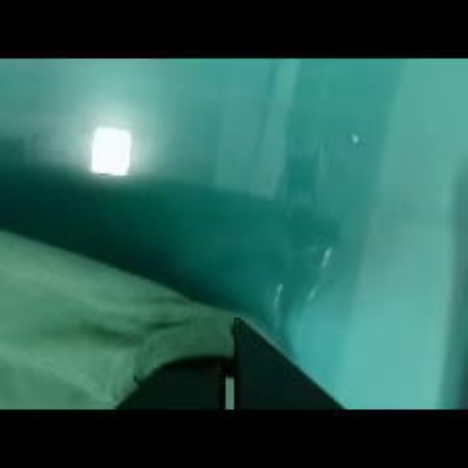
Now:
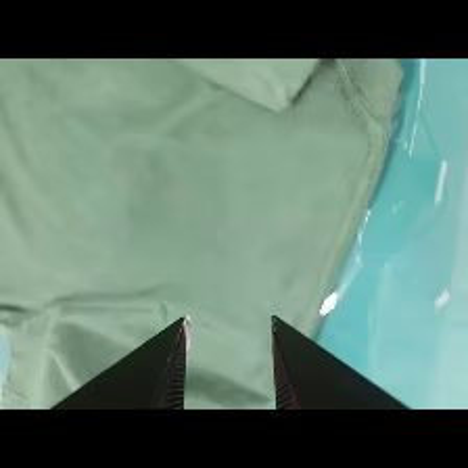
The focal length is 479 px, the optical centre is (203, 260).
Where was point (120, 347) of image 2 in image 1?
out of view
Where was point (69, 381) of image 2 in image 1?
out of view
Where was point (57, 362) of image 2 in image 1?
out of view
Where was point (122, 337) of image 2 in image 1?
out of view
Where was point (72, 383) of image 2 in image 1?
out of view
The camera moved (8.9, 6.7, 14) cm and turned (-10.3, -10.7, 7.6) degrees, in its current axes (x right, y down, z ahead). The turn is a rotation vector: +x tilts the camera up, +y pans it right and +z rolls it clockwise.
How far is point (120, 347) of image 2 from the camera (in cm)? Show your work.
In image 1: out of view, so can't triangulate
Depth ≈ 36.1 cm
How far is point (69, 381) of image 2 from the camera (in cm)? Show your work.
In image 1: out of view, so can't triangulate
Depth ≈ 37.2 cm
